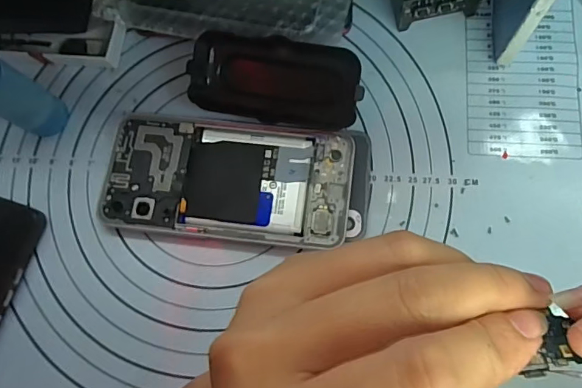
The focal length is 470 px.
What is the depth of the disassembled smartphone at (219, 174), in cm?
30.7
